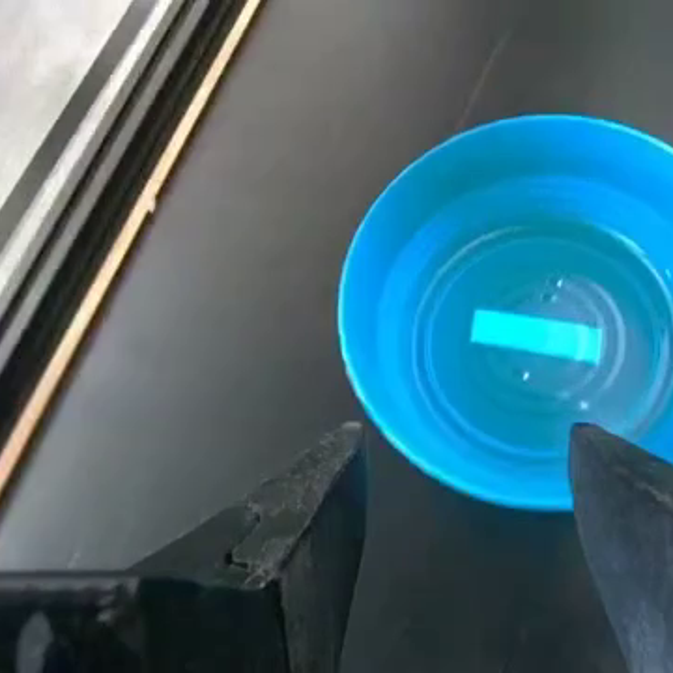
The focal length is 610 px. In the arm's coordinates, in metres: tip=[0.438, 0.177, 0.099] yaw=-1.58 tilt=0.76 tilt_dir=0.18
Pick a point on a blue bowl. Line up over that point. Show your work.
Blue bowl: at (556, 301)
Spot straight below the gripper: (494, 499)
Gap right in the picture ≈ 0.024 m
Gap up in the picture ≈ 0.070 m
Picture right, in the arm's axes = (cos(yaw), sin(yaw)) = (cos(-1.58), sin(-1.58)) = (-0.009, -1.000)
Picture up, in the arm's axes = (-sin(yaw), cos(yaw)) = (1.000, -0.009)
Move = gap right × picture right + gap up × picture up = 0.024 × (-0.009, -1.000) + 0.070 × (1.000, -0.009) = (0.070, -0.025) m
Target = tip + move = (0.438, 0.177) + (0.070, -0.025) = (0.508, 0.152) m
Length of the move = √(0.070² + (-0.025)²) = 0.074 m
Lined up to begin with (within 0.02 m)? 0.074 ≥ 0.02, so no
